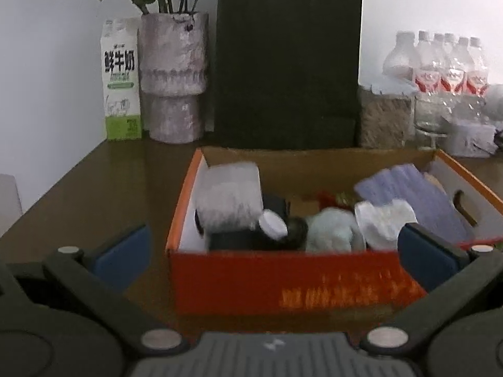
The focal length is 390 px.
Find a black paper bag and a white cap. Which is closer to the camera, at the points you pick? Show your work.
Black paper bag: pixel (287, 58), depth ≈ 67.1 cm
White cap: pixel (273, 225), depth ≈ 36.2 cm
Comparison: 36.2 < 67.1
Closer: white cap
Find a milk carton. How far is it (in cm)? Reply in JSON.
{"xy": [121, 90], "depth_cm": 70.1}
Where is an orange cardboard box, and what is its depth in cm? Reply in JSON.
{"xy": [278, 281], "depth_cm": 29.0}
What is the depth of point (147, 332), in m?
0.06
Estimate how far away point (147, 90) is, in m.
0.68
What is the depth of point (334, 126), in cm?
70.1
